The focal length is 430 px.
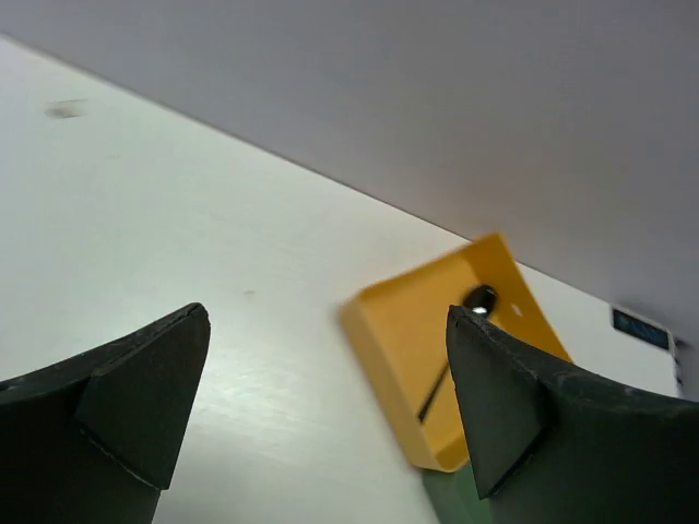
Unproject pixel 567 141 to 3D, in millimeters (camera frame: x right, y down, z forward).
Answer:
(207, -114, 389)

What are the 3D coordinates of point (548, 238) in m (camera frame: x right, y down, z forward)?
(0.252, -0.034, 0.517)

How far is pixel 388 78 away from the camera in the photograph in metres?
0.378

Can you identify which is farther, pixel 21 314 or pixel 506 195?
pixel 506 195

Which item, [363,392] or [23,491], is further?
[363,392]

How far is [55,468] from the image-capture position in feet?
0.233

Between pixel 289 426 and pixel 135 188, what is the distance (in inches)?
10.95

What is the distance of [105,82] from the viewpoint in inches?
17.93

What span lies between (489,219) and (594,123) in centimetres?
16.9

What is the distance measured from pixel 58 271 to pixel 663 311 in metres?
0.735

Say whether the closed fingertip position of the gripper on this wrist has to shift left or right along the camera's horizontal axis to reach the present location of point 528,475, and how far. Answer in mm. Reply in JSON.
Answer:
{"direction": "right", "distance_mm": 42}

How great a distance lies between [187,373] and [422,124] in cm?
35.5

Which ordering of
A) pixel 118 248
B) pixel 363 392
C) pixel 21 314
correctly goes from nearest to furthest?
pixel 21 314, pixel 118 248, pixel 363 392

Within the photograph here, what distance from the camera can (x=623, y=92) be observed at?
33.5cm

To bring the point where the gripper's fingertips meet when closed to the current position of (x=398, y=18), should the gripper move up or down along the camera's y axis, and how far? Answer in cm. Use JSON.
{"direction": "up", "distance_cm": 20.9}

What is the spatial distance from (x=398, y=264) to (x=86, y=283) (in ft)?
1.044

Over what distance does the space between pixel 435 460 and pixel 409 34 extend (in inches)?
14.21

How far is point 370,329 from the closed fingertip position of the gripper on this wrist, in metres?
0.260

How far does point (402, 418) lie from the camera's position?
407 millimetres

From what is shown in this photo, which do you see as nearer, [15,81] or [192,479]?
[192,479]

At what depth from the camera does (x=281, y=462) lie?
0.386 metres

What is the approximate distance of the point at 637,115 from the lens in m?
0.349

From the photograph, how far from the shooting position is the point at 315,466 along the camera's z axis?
39.4 centimetres

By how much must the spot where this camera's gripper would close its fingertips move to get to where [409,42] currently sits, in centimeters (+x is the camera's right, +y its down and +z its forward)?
(6.0, -19.8, 19.5)

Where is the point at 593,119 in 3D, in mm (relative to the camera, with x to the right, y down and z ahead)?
(216, -125, 363)

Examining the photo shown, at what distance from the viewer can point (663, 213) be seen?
43.5cm

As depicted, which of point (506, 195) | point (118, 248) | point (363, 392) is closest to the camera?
point (118, 248)
